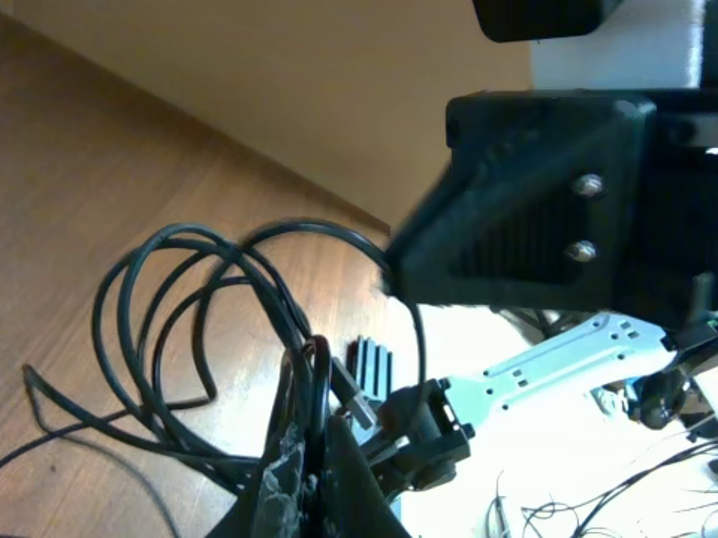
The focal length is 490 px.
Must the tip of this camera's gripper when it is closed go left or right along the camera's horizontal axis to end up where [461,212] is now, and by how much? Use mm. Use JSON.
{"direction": "right", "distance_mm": 36}

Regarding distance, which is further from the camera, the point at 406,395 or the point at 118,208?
the point at 118,208

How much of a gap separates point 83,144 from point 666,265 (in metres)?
0.736

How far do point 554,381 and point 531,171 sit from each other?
13.96 inches

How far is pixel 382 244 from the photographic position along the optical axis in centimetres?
93.4

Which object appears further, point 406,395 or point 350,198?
point 350,198

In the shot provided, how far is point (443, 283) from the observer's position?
0.136m

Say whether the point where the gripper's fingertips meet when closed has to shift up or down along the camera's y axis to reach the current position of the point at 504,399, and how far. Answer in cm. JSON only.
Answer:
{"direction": "down", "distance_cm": 8.4}

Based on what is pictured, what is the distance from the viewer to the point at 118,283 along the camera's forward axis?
552mm

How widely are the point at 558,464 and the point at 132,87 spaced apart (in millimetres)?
2121

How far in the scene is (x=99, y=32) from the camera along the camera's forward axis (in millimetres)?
796

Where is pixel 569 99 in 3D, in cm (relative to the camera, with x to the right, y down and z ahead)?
(5.9, -4.8, 14.1)

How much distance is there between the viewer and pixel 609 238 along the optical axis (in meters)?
0.150

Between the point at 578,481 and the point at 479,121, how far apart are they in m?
2.330

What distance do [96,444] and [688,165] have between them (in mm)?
473

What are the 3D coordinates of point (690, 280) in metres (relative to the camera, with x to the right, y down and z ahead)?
(0.096, 0.003, 0.148)

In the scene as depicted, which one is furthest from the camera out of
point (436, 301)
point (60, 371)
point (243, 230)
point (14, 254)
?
point (243, 230)

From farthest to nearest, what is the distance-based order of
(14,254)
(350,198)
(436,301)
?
(350,198) > (14,254) > (436,301)

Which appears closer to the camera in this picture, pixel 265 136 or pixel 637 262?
pixel 637 262

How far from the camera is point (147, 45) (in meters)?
0.804

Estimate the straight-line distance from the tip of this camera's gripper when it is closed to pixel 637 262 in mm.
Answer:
116

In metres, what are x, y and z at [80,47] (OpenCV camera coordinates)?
(-0.490, -0.391, 0.812)

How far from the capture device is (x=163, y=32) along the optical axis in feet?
2.586

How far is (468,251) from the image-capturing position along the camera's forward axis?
0.449ft

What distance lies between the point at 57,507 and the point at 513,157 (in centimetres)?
43.7

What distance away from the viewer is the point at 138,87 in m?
0.843

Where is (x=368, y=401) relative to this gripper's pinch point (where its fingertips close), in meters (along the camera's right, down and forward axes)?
(0.019, 0.131, 0.514)
